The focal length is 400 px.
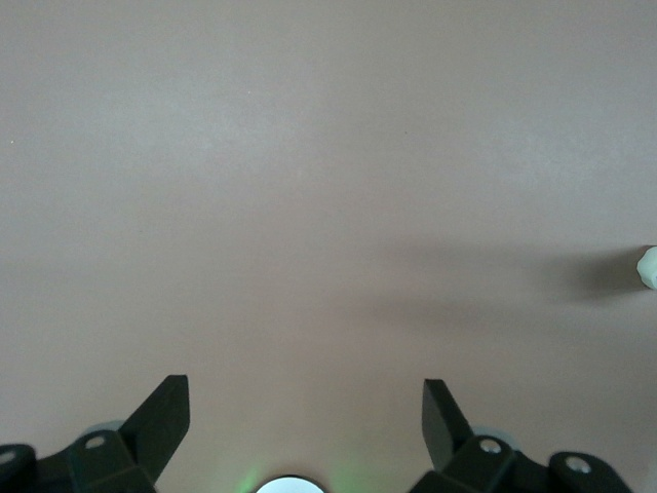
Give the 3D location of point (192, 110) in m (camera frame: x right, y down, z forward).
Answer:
(-0.210, -0.212, 0.598)

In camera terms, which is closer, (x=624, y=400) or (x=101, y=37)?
(x=101, y=37)

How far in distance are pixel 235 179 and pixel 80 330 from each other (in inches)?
14.40

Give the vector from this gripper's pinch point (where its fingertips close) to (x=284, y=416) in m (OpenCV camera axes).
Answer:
(-0.070, 0.223, 0.520)

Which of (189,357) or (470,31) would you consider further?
(189,357)

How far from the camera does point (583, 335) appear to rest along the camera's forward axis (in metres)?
0.66

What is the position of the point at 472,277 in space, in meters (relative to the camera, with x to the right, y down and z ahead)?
(0.228, 0.043, 0.641)

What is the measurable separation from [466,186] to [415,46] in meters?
0.22

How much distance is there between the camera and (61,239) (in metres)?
0.63

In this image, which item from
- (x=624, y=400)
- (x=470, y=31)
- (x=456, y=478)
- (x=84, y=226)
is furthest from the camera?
(x=624, y=400)

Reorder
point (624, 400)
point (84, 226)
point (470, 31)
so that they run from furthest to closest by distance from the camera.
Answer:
point (624, 400)
point (84, 226)
point (470, 31)

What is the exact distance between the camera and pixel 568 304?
0.65 m

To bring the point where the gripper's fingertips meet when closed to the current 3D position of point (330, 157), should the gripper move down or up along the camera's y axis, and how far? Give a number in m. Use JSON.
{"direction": "up", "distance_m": 0.205}

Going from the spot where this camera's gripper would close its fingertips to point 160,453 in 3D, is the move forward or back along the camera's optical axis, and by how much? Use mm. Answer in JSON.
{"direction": "back", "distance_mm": 37}

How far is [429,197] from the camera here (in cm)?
62.0

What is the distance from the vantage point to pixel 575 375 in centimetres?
67.0

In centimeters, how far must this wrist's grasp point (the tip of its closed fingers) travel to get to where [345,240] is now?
47.5

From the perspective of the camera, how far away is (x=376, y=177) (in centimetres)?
61.4

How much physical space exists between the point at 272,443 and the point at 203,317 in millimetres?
253

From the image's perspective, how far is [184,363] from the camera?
66.8cm

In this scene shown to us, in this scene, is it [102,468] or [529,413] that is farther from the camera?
[529,413]

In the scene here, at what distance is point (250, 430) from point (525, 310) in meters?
0.51

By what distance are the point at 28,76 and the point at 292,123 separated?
1.309ft

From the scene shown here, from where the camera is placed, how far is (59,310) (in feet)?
2.14

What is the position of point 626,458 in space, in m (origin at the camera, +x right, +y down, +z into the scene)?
(0.520, 0.366, 0.697)

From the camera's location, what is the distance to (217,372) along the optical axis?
670 millimetres

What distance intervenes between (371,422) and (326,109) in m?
0.52
